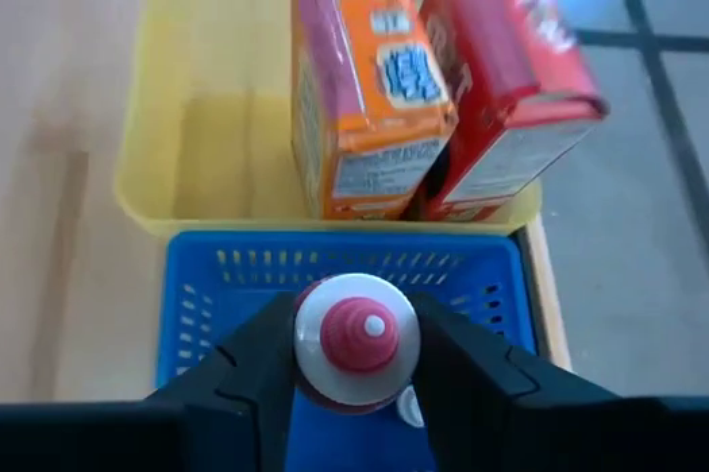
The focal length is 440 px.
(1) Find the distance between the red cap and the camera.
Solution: ~9 cm.
